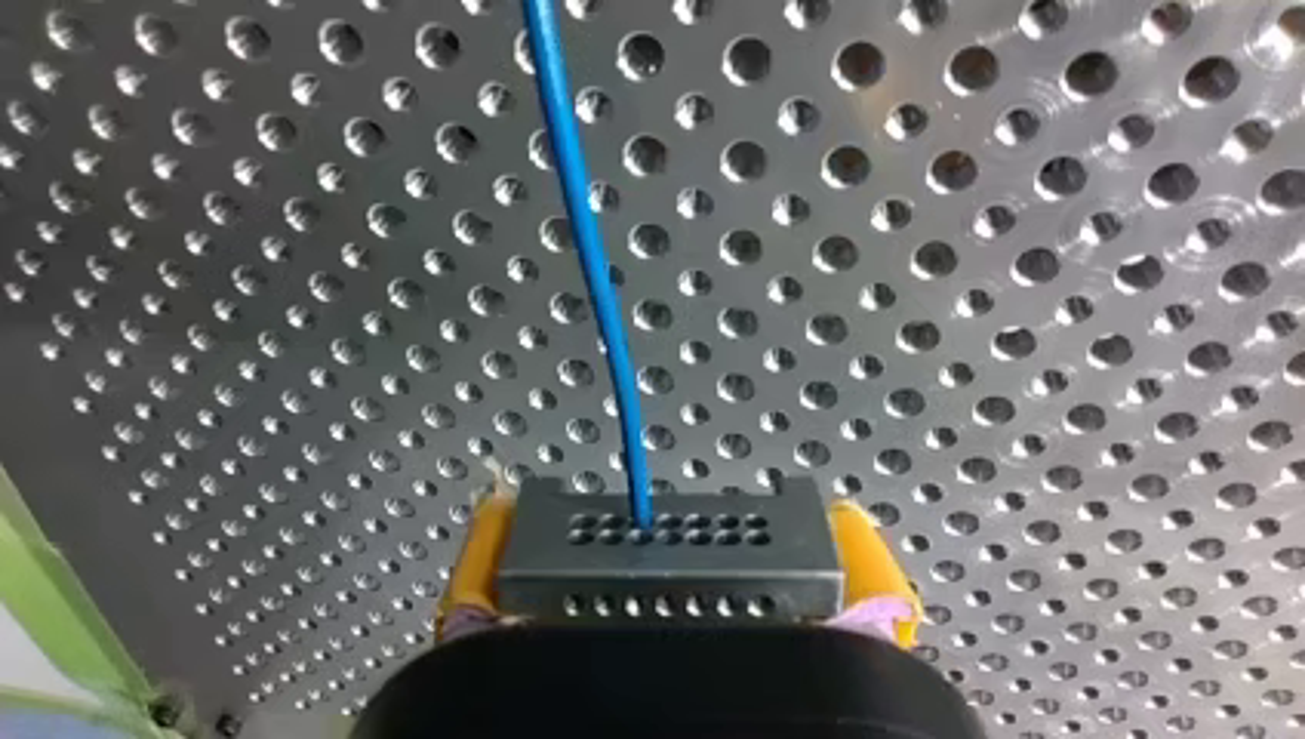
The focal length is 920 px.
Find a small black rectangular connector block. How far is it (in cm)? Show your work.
Position in the image: (730, 561)
Opposite edges: (506, 551), (835, 551)
Apparent span = 835 - 506 = 329 px
Physical span: about 3.9 cm
Distance = focal length * physical span / apparent span = 920 * 3.9 / 329 = 10.9 cm
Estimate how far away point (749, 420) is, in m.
0.233
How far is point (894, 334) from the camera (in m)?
0.209
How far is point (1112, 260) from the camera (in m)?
0.188
